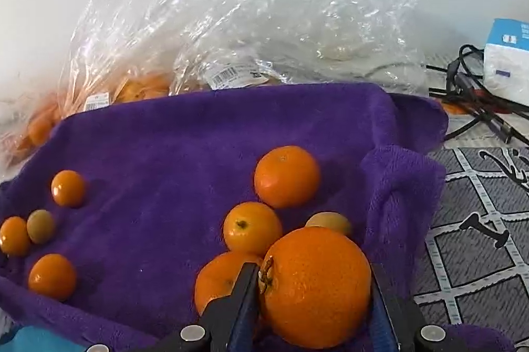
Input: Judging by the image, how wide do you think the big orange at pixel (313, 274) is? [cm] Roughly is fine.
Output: Around 4 cm
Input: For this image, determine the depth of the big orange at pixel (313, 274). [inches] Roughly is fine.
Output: Around 4 in
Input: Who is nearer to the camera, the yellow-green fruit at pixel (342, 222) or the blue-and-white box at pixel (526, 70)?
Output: The yellow-green fruit
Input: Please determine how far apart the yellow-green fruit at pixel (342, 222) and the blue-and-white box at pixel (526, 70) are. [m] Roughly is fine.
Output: Around 0.24 m
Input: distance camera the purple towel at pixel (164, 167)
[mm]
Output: Around 241 mm
